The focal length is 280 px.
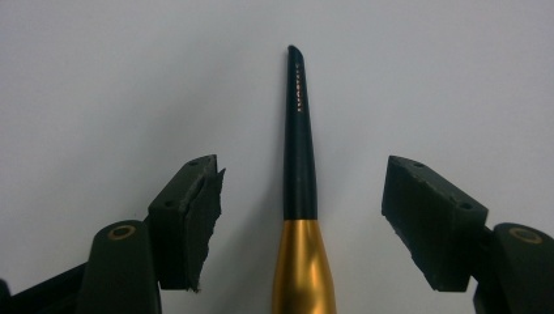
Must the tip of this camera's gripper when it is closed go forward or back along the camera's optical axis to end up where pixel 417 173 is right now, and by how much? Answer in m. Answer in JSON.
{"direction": "back", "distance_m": 0.028}

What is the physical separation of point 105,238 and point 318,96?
130 mm

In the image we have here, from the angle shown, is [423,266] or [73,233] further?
[73,233]

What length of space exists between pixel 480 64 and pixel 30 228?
0.881ft

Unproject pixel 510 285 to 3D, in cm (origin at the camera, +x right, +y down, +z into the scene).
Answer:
(4.4, 2.4, 5.3)

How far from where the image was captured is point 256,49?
0.169m

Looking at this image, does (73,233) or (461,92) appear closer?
(73,233)

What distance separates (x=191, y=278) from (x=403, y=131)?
13.7cm

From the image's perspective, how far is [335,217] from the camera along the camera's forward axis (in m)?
0.150

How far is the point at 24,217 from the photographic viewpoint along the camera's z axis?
0.479 ft

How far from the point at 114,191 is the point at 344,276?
5.05 inches

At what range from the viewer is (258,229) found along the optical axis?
5.82 inches

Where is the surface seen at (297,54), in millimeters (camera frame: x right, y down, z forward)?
(12, -59, 162)

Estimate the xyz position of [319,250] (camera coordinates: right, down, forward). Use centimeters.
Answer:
(2.0, 4.3, 12.9)

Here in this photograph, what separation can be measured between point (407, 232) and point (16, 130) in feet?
0.657

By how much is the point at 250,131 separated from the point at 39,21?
146 millimetres

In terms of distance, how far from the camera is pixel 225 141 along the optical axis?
6.19 inches

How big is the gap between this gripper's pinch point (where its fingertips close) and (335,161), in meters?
0.049

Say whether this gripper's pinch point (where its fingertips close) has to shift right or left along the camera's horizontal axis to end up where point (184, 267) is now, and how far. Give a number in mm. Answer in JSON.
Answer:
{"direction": "left", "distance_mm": 33}

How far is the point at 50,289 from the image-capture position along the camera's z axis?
61 mm

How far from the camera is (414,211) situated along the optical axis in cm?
8.3

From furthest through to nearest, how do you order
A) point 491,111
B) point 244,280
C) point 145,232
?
point 491,111, point 244,280, point 145,232

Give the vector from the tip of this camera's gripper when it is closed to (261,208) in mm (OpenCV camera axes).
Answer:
(-18, 21, 38)

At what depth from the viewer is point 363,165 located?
156mm

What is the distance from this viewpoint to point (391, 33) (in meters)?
0.173

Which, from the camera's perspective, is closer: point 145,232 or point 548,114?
point 145,232

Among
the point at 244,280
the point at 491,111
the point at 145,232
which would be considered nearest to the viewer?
the point at 145,232
